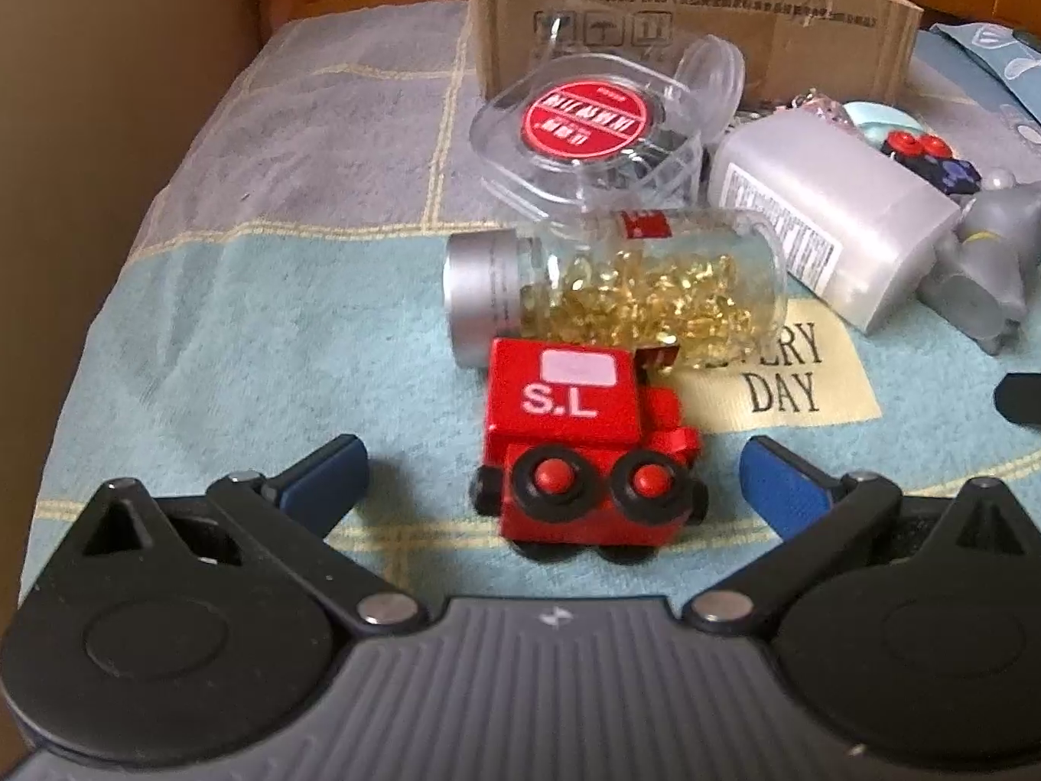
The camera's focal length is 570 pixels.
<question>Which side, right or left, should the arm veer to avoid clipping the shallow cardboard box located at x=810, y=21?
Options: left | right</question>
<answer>left</answer>
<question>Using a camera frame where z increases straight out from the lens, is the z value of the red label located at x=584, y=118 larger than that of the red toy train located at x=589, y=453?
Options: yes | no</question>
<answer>yes</answer>
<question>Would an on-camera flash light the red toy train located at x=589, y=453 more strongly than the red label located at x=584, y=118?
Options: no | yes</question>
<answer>yes</answer>
